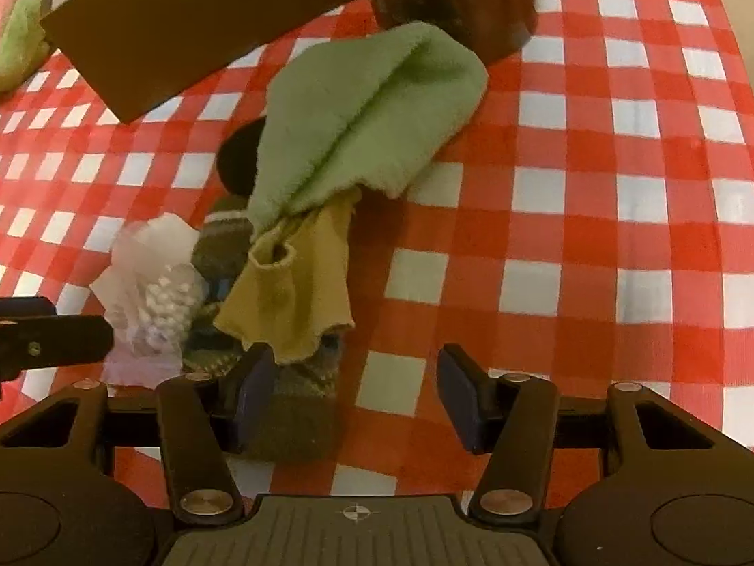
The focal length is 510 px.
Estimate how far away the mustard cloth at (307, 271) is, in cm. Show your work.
Actual size ≈ 4.3 cm
Opposite edges: (252, 244), (348, 292)
Size in pixels = √((348 − 252)² + (292 − 244)²) = 107 px
Depth = focal length × actual size / size in pixels = 510 × 4.3 / 107 = 20.5 cm
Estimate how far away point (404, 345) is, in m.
0.231
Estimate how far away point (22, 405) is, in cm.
26.3
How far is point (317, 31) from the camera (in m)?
0.366
